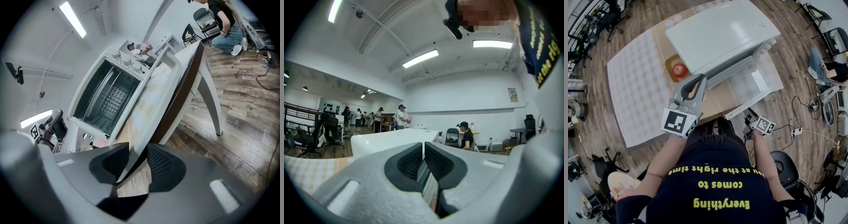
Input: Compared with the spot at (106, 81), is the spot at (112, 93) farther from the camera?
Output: yep
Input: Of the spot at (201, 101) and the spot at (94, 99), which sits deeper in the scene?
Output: the spot at (201, 101)
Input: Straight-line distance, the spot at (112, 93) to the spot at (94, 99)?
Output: 243 mm
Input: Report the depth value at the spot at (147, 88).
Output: 280 mm
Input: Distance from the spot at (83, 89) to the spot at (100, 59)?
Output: 163 mm
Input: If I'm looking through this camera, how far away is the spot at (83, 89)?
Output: 240 mm
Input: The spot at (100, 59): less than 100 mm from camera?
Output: nope
